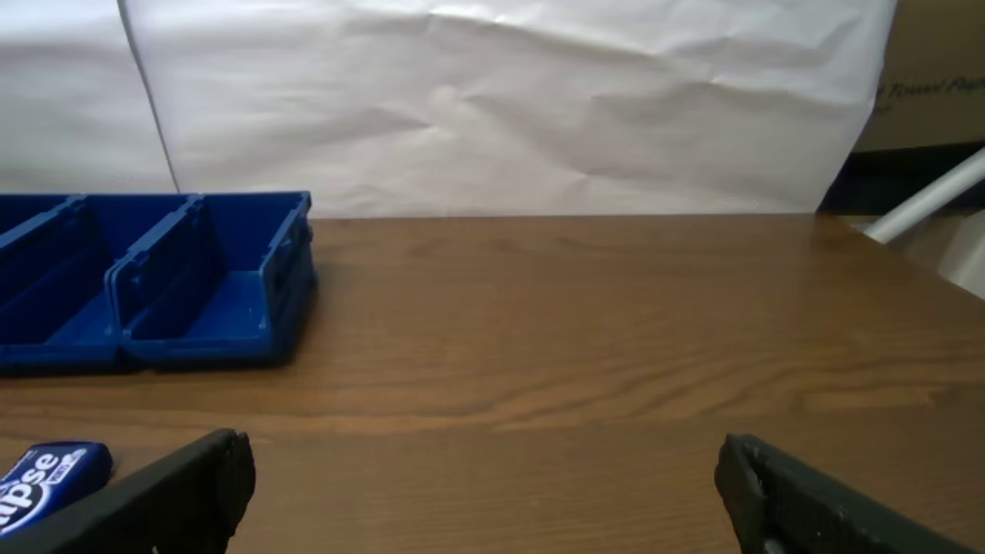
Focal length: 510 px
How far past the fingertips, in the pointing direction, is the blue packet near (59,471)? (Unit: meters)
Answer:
0.105
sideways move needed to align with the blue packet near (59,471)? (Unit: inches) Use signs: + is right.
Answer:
-8.9
